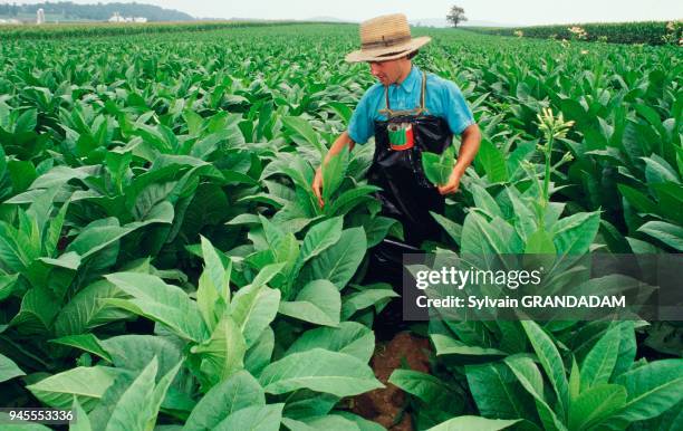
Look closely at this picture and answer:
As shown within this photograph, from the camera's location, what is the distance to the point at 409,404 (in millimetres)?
2639

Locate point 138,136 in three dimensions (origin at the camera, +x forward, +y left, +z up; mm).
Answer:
(3234, 1332, 517)

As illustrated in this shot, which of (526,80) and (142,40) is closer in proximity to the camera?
(526,80)

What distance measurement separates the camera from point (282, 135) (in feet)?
12.9

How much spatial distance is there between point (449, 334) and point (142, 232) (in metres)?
1.53

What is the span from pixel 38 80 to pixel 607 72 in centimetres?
865

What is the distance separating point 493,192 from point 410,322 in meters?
0.96

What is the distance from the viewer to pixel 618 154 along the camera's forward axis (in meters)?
3.29

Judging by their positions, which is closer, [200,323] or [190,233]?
[200,323]

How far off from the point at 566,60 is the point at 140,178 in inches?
421

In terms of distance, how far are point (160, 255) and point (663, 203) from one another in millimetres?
2635

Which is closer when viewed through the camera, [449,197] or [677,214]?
[677,214]

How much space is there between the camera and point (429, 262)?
9.07 ft

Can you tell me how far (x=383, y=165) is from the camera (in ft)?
9.80

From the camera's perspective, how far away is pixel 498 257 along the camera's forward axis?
1987 mm

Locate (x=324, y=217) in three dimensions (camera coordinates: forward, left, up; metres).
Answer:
(2.65, 0.09, -0.01)

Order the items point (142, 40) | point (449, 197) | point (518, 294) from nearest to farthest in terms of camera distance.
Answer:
point (518, 294)
point (449, 197)
point (142, 40)

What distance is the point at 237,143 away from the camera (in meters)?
3.21

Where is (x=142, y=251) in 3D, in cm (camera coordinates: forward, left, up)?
(248, 101, -18)

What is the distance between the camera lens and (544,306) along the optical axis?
1895mm

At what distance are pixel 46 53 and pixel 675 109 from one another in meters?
16.5

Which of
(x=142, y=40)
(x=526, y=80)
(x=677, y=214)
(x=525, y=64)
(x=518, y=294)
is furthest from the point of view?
(x=142, y=40)

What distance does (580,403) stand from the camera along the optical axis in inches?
53.6
